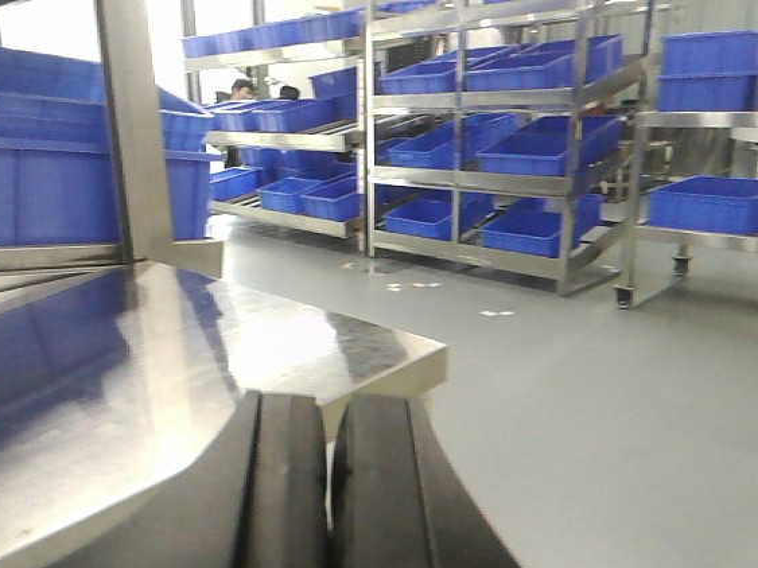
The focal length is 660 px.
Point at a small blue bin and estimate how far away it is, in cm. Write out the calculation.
Position in the image: (711, 53)
Endpoints: (708, 32), (710, 74)
Size in the image = √((710 − 708)² + (74 − 32)²) = 42 px
Physical size ≈ 16.2 cm
Depth = focal length × physical size / size in the image = 660 × 16.2 / 42 = 254.6 cm
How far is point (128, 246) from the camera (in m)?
0.852
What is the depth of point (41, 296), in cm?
80.0
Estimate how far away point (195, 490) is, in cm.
9.0
